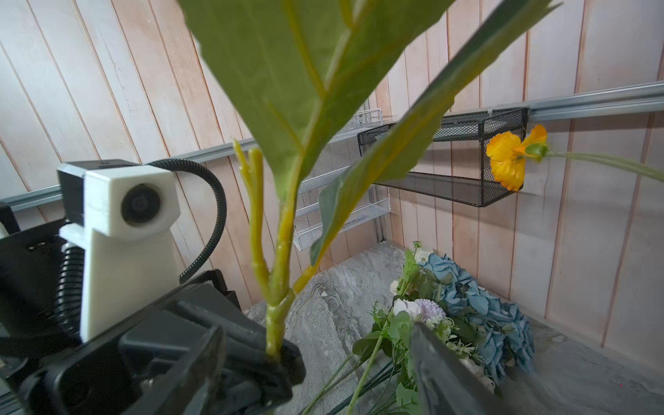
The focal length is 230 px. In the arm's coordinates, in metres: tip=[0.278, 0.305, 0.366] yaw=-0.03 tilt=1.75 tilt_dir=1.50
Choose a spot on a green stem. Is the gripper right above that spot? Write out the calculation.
Green stem: pixel (379, 342)
Going straight down, the gripper lands at: (313, 335)
Offset right in the picture: about 0.060 m
Offset up in the picture: about 0.256 m (measured in the arm's xy plane; from this camera angle, the point appears below the landing spot)
Picture right, in the arm's axes = (cos(yaw), sin(yaw)) = (cos(-0.03), sin(-0.03)) = (1.000, -0.030)
Picture up, in the arm's axes = (-sin(yaw), cos(yaw)) = (0.030, 1.000)
Move = offset right * picture right + offset up * picture up = 0.060 * (1.000, -0.030) + 0.256 * (0.030, 1.000) = (0.068, 0.254) m
Target = tip + move = (0.278, 0.305) + (0.068, 0.254) = (0.346, 0.559) m
Length of the move = sqrt(0.068^2 + 0.254^2) = 0.263 m
Lined up (within 0.02 m)? 0.263 >= 0.02, so no
